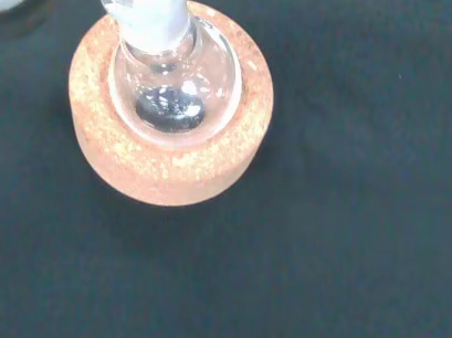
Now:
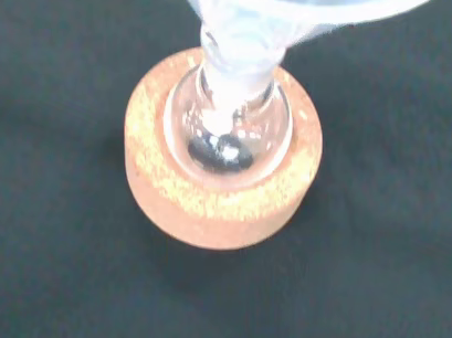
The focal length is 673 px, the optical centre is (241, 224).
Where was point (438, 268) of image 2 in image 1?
[393, 206]
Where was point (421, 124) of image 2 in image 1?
[372, 59]
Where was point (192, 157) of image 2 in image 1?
[142, 118]
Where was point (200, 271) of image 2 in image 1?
[161, 229]
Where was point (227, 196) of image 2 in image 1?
[180, 156]
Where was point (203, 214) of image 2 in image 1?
[159, 176]
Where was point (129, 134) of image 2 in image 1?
[75, 99]
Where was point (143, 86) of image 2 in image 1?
[84, 47]
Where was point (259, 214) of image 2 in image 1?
[214, 171]
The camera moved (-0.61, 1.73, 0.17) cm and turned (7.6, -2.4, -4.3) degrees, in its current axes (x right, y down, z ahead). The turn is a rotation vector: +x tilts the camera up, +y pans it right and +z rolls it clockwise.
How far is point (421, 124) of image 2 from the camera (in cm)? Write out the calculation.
In image 1: (372, 59)
Lens distortion: small
Without the rotation = (372, 59) rotated by (-7.6, 2.4, 4.3) degrees = (407, 161)
Disparity in y = 161 - 124 = 37 px
Pixels from centre = 161 - 224 = -63 px
Depth = (focal length · move down - pixels from centre · move ahead) / disparity = (673 · 1.73 - (-63) · 0.17) / 37 = (1164.29 - (-10.71)) / 37 = 1175 / 37 = 31.8 cm
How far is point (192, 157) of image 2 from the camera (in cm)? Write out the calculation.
In image 1: (142, 118)
Lens distortion: small
Without the rotation = (142, 118) rotated by (-7.6, 2.4, 4.3) degrees = (176, 202)
Disparity in y = 202 - 157 = 45 px
Pixels from centre = 202 - 224 = -22 px
Depth = (focal length · move down - pixels from centre · move ahead) / disparity = (673 · 1.73 - (-22) · 0.17) / 45 = (1164.29 - (-3.74)) / 45 = 1168.03 / 45 = 26.0 cm
